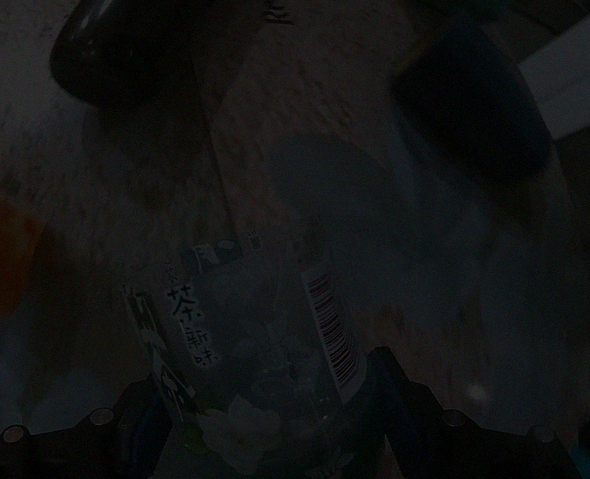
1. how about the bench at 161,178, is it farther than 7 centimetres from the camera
yep
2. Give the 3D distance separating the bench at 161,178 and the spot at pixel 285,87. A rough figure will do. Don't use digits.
nine centimetres
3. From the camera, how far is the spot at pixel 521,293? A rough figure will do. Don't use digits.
twenty-two centimetres
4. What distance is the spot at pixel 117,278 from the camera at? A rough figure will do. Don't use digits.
sixteen centimetres
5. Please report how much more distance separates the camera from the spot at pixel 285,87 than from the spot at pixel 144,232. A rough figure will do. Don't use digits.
three centimetres
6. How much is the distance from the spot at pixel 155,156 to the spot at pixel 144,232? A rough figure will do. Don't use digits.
four centimetres
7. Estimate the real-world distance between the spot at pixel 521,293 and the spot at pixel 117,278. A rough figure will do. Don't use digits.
twenty-eight centimetres
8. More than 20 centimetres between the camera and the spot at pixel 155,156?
nope
